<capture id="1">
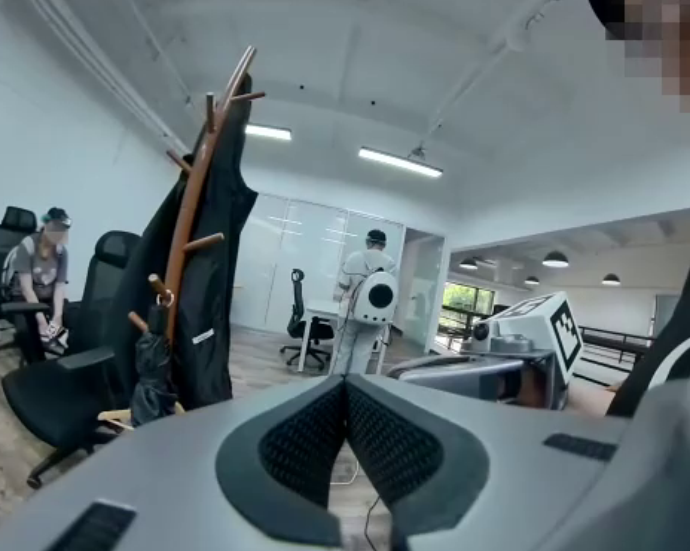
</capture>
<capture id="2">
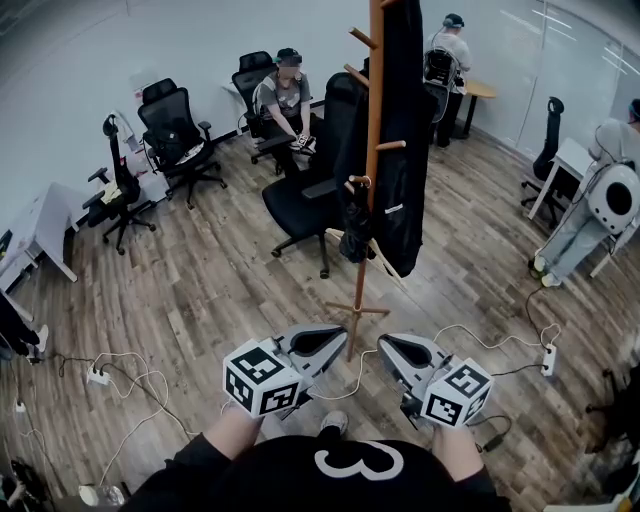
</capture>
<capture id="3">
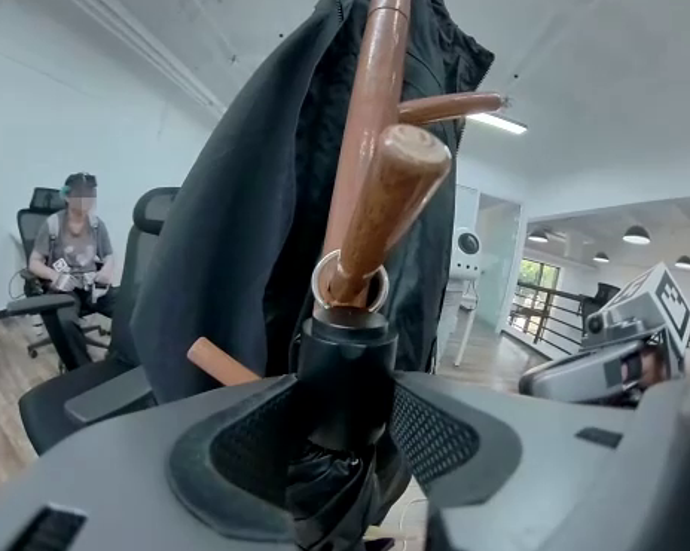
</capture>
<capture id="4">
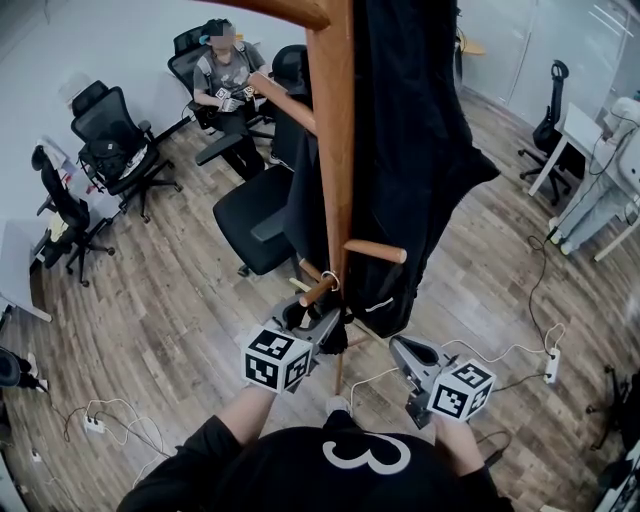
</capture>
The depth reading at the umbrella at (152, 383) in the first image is 343 millimetres.
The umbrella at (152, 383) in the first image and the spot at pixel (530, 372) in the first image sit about 589 millimetres from each other.
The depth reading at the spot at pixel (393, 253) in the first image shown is 4170 millimetres.
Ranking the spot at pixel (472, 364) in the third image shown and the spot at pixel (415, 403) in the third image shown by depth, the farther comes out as the spot at pixel (472, 364) in the third image shown.
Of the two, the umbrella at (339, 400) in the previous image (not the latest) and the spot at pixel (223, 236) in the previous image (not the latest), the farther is the spot at pixel (223, 236) in the previous image (not the latest).
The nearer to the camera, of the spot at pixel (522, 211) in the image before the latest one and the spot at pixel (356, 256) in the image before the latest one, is the spot at pixel (356, 256) in the image before the latest one.
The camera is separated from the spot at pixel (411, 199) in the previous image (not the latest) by 61 millimetres.
